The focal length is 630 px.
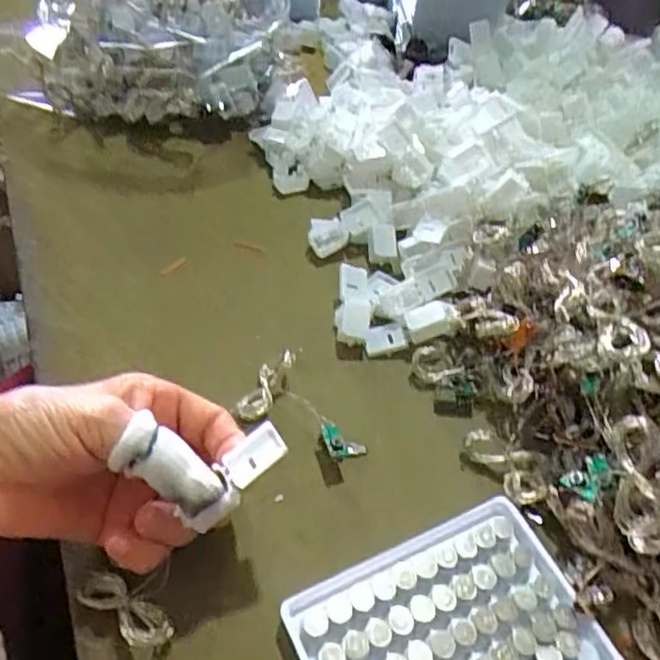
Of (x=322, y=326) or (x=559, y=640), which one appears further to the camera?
(x=322, y=326)

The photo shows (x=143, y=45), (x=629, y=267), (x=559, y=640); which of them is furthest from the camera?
(x=143, y=45)

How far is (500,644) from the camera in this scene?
0.283 m

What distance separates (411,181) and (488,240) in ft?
0.281

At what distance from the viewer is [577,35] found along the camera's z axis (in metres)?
0.587

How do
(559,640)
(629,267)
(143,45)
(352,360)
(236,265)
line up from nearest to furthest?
(559,640), (629,267), (352,360), (236,265), (143,45)

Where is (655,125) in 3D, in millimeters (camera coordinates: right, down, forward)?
(264, -166, 513)

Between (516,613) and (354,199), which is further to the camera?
(354,199)

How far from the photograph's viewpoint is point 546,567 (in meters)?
0.310

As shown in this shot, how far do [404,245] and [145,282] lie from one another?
0.583ft

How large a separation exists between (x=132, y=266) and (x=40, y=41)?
200 millimetres

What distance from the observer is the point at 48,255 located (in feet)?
1.403

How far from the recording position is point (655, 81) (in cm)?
56.7

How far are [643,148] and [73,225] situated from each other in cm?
44.4

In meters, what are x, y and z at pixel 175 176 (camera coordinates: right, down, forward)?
(-0.124, -0.122, 0.505)

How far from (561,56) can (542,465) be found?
405mm

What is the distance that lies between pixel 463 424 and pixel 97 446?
0.690 ft

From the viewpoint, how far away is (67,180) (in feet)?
1.611

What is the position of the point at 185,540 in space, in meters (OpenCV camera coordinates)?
(-0.065, 0.094, 0.283)

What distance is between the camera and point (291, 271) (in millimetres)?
439

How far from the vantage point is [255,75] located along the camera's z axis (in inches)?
21.48

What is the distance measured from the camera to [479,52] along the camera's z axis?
22.32 inches

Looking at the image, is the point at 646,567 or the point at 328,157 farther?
the point at 328,157
